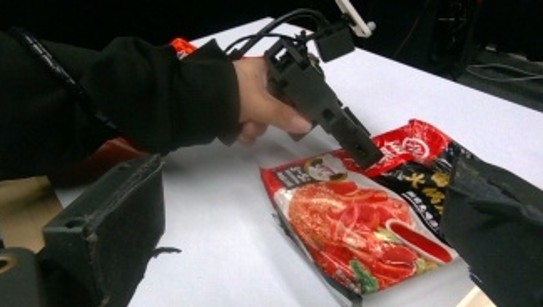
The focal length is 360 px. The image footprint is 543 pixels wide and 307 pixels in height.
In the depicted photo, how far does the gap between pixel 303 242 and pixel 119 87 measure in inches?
7.40

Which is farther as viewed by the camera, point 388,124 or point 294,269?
point 388,124

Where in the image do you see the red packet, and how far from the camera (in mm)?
(351, 221), 279 mm

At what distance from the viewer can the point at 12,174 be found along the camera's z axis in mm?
299

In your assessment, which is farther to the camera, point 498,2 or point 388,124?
point 498,2

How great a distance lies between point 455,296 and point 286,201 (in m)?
0.140

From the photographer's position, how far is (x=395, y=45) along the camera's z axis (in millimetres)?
1618

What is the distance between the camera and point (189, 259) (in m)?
0.292

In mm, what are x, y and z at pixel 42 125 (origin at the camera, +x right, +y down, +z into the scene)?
(-183, -22, 287)

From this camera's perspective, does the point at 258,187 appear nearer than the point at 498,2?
Yes

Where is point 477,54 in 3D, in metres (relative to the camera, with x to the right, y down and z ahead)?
(1.155, -0.559, 2.057)

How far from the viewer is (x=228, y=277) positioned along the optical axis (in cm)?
27.7

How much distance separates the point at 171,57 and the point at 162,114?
0.050 metres

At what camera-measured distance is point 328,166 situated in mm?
331

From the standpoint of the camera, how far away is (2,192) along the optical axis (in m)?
0.382

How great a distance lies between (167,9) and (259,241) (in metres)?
1.141

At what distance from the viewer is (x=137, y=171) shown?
8.4 cm

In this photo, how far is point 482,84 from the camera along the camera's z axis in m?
1.790
